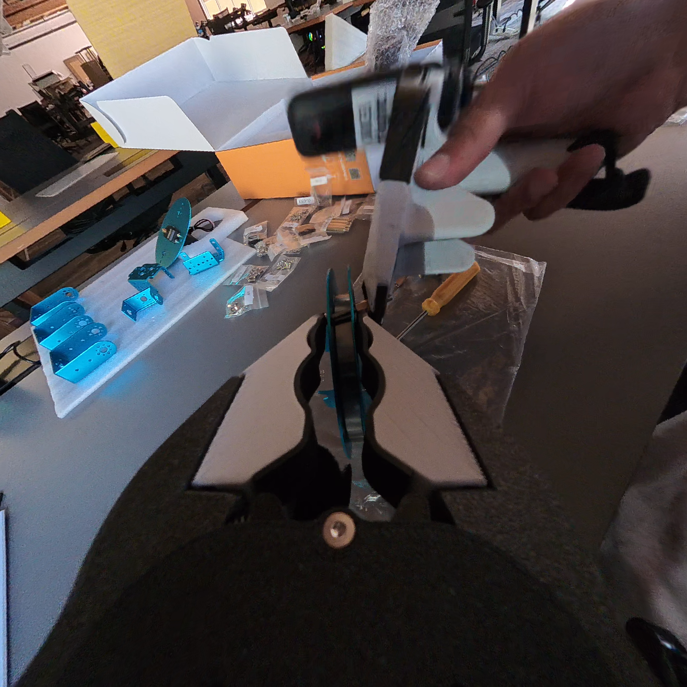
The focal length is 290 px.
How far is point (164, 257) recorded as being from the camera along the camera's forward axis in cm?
46.9

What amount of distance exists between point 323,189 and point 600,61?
0.36 m

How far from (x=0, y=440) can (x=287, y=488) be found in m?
0.48

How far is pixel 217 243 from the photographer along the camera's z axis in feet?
1.42

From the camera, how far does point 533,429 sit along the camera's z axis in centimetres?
19.1

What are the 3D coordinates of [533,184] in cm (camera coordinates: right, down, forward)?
(10.8, -9.1, 16.4)

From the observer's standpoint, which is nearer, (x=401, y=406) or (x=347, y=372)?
(x=401, y=406)

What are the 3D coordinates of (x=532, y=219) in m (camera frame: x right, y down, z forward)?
(0.120, -0.079, 0.183)

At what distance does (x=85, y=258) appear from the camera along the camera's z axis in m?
2.62

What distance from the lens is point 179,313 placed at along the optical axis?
384mm

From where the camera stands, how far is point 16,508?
277 mm

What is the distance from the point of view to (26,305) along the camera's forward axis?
121.9 cm

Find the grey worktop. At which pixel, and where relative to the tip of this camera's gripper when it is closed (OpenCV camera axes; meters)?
(185, 371), offset (-0.175, 0.046, 0.167)

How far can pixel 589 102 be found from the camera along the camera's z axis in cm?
14.6

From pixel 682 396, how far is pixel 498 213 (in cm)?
17.5

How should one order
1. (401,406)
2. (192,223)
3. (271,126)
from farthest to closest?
(271,126)
(192,223)
(401,406)

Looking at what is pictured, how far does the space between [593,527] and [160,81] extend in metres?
1.01

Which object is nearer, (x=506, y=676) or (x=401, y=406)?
(x=506, y=676)
